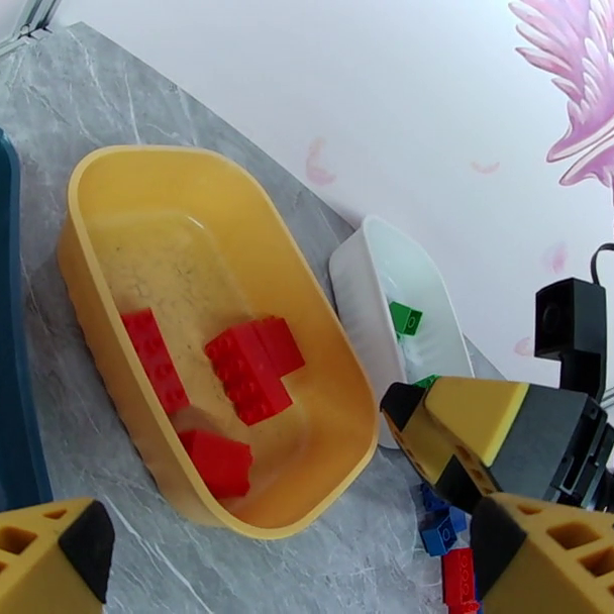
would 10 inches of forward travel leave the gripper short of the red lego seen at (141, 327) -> no
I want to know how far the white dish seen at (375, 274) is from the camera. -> roughly 15.0 inches
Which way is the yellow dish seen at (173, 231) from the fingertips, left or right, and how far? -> left 3.7 inches
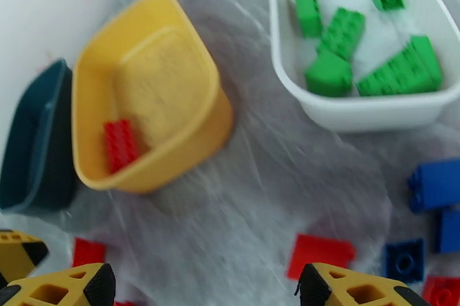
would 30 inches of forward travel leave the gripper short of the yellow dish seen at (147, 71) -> no
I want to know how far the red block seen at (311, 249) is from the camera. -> roughly 6.3 inches
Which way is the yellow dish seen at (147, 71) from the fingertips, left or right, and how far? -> left 3.0 inches
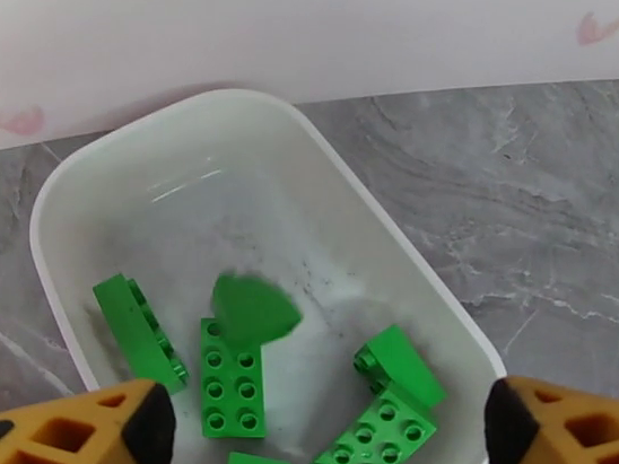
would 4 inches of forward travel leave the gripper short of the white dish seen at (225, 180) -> yes
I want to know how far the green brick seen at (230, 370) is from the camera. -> roughly 8.6 inches
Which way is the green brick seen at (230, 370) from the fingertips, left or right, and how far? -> left 2.1 inches
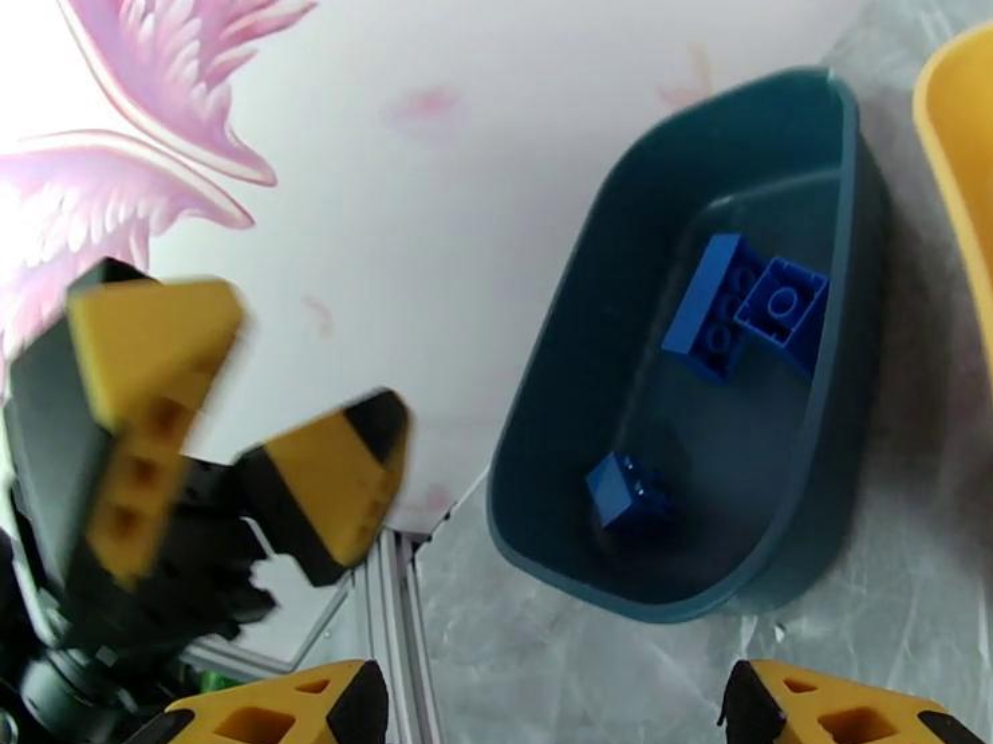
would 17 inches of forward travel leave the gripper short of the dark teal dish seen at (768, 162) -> no
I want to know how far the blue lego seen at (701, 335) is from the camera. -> roughly 9.7 inches
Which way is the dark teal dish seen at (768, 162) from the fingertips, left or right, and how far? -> right 4.6 inches
